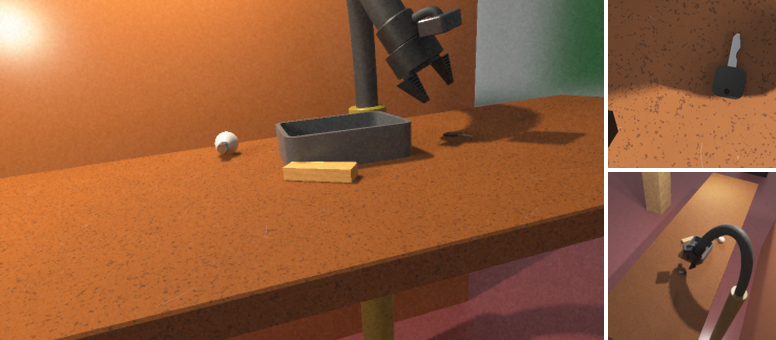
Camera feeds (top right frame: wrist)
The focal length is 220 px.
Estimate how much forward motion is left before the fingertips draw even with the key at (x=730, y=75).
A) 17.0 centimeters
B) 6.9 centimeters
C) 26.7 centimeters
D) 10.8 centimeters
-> B
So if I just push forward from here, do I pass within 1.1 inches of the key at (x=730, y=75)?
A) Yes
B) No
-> A
